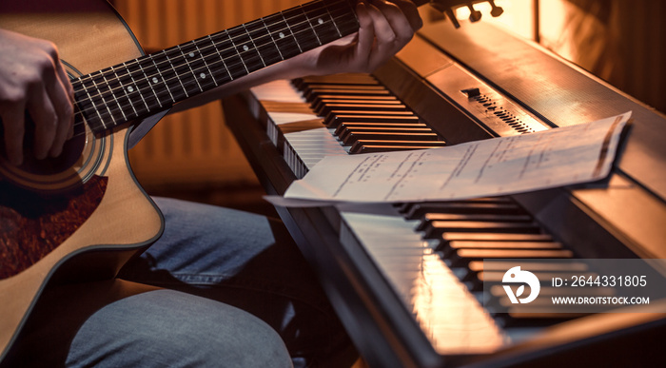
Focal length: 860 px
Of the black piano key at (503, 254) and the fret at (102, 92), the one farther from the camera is the fret.
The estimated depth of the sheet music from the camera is 0.675m.
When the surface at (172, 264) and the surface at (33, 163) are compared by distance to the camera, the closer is the surface at (33, 163).
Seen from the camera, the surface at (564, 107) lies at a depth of 0.785m.
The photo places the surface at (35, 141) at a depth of 0.751m.
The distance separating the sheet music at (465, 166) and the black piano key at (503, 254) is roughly 0.098m.
